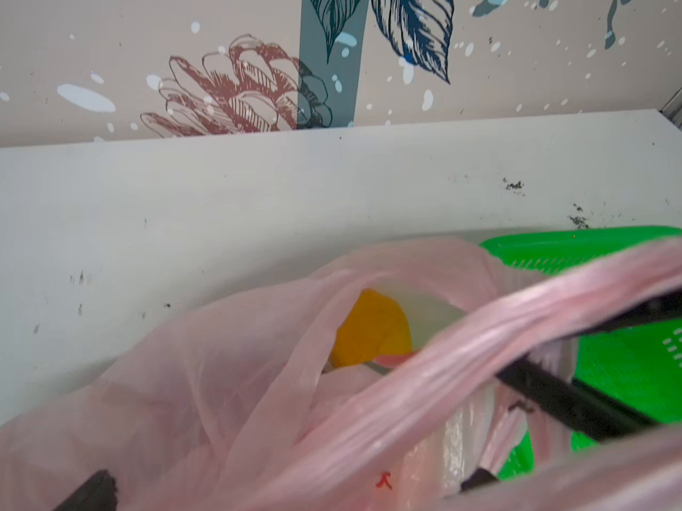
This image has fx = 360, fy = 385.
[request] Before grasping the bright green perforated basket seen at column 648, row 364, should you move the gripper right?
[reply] Yes.
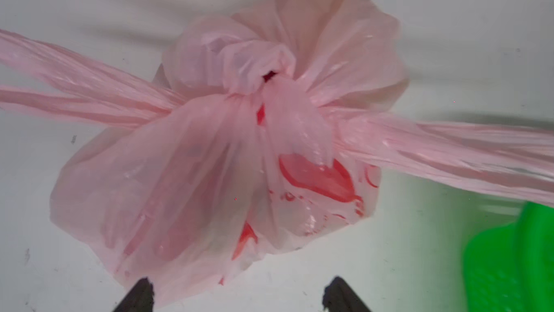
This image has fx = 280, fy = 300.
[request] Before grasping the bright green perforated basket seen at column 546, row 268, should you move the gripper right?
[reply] Yes.
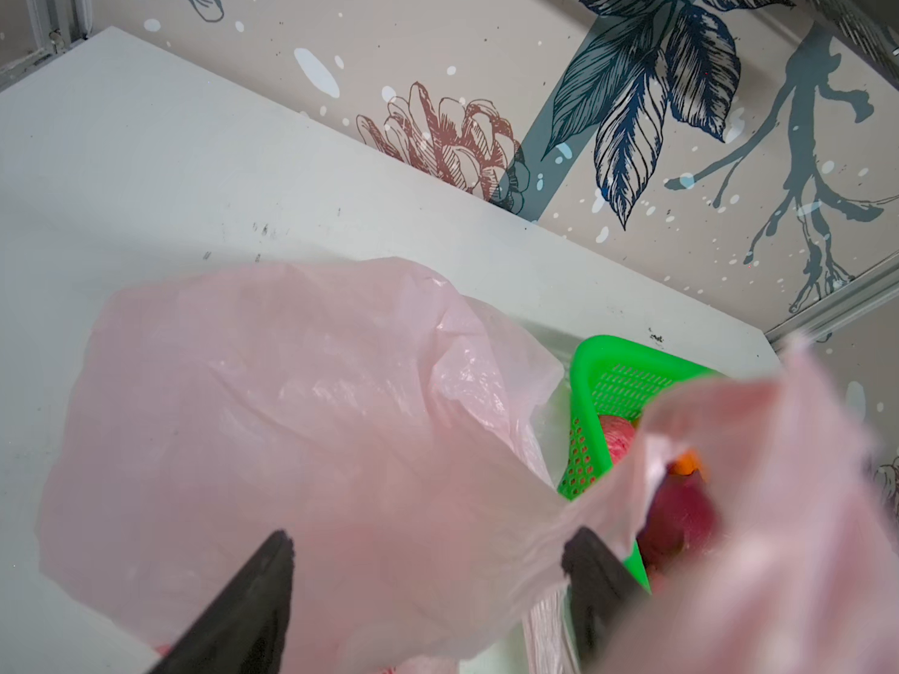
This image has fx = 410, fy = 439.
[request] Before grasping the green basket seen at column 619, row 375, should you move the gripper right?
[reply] Yes.
